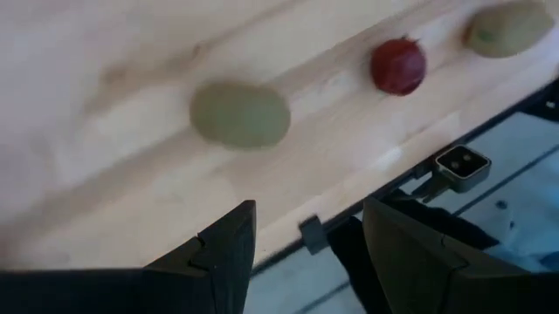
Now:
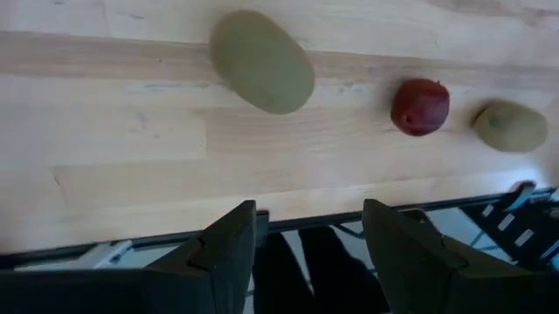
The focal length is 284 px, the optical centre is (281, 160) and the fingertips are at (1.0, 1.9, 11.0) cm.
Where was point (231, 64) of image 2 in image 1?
[213, 134]
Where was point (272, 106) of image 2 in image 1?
[263, 143]
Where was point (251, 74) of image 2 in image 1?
[231, 132]
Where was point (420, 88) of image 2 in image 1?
[388, 53]
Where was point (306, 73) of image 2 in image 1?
[275, 104]
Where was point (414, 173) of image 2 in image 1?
[432, 117]
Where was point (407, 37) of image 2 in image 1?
[353, 14]
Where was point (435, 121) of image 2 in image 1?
[417, 73]
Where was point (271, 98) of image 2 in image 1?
[257, 140]
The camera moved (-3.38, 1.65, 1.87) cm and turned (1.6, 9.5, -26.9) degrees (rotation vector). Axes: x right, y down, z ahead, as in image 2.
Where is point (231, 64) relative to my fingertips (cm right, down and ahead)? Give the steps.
Same point in image 1: (213, 134)
Lens distortion: small
Corrected for the turn = (213, 134) rotated by (-1.6, -9.5, 26.9) degrees = (181, 100)
Shift in x = 181 − 231 = -50 px
Pixels from centre = 181 − 281 = -100 px
Depth = (focal length × move right − pixels from centre × move ahead) ÷ shift = (284 × (-3.38) − (-100) × 1.87) ÷ (-50) = (-959.92 − (-187)) ÷ (-50) = -772.92 ÷ (-50) = 15.5 cm
Right of the camera = (x − centre x) × depth ÷ focal length = (231 − 281) × 15.5 ÷ 284 = -2.7 cm
Down from the camera = (y − centre y) × depth ÷ focal length = (64 − 160) × 15.5 ÷ 284 = -5.2 cm
From the fingertips = (right, down, depth) − fingertips = (-2.7, -5.2, 15.5) − (1.0, 1.9, 11.0) = (-3.7, -7.1, 4.5) cm
Would the fingertips close on that exact spot? no
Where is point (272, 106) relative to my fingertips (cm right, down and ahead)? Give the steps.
Same point in image 1: (263, 143)
Lens distortion: small
Corrected for the turn = (263, 143) rotated by (-1.6, -9.5, 26.9) degrees = (225, 133)
Shift in x = 225 − 272 = -47 px
Pixels from centre = 225 − 281 = -56 px
Depth = (focal length × move right − pixels from centre × move ahead) ÷ shift = (284 × (-3.38) − (-56) × 1.87) ÷ (-47) = (-959.92 − (-104.72)) ÷ (-47) = -855.2 ÷ (-47) = 18.2 cm
Right of the camera = (x − centre x) × depth ÷ focal length = (272 − 281) × 18.2 ÷ 284 = -0.6 cm
Down from the camera = (y − centre y) × depth ÷ focal length = (106 − 160) × 18.2 ÷ 284 = -3.5 cm
From the fingertips = (right, down, depth) − fingertips = (-0.6, -3.5, 18.2) − (1.0, 1.9, 11.0) = (-1.6, -5.4, 7.2) cm
Would the fingertips close on that exact spot? no
